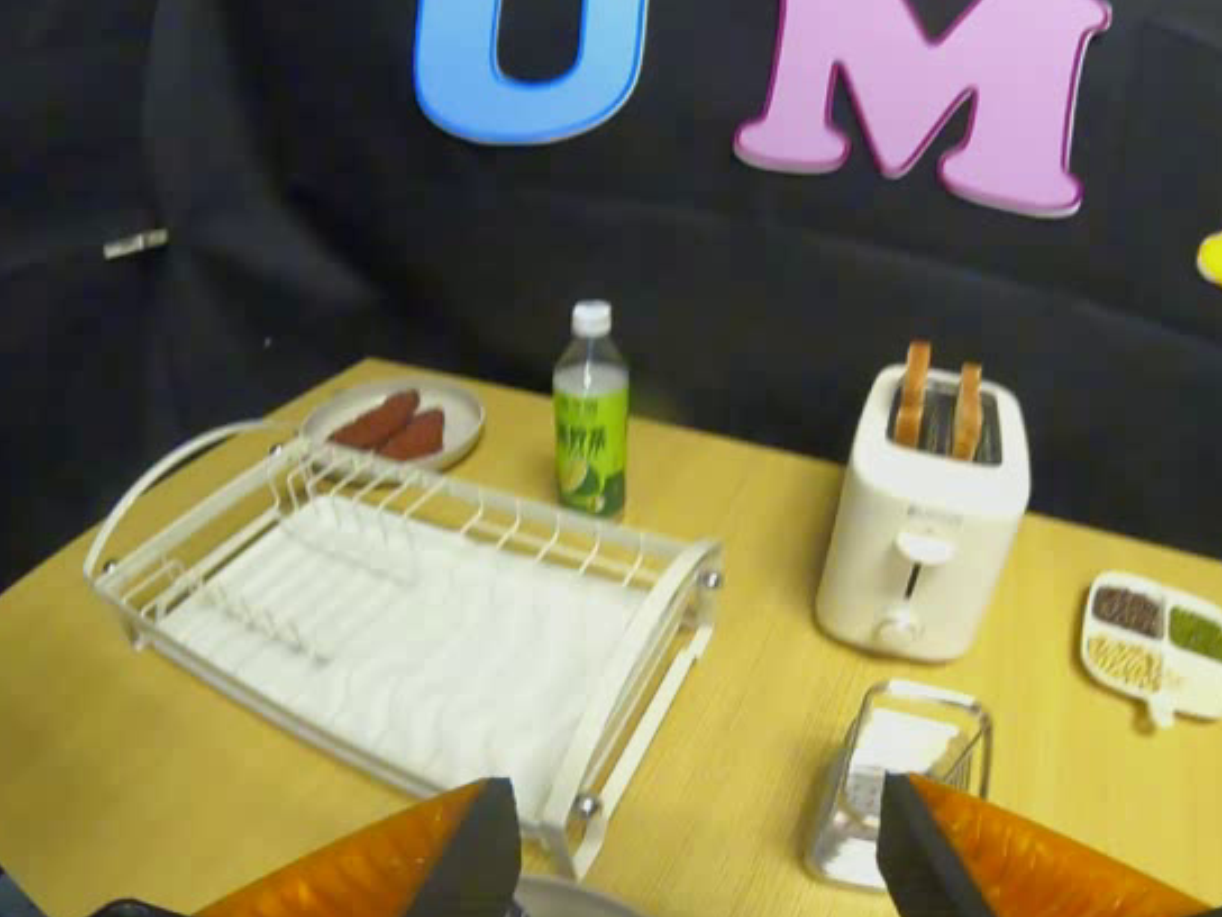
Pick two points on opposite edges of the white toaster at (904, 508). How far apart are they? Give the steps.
Actual size ~ 11.9 cm
Endpoints: (840, 493), (1015, 534)
Apparent size = sqrt((1015 - 840)**2 + (534 - 493)**2) = 180 px
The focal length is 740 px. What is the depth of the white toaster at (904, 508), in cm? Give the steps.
Distance = focal length * actual size / apparent size = 740 * 11.9 / 180 = 48.9 cm
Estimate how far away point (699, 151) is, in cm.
67.2
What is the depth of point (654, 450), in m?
0.755
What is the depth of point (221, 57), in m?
0.656
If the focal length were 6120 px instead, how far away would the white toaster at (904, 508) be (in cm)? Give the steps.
Distance = focal length * actual size / apparent size = 6120 * 11.9 / 180 = 404.6 cm
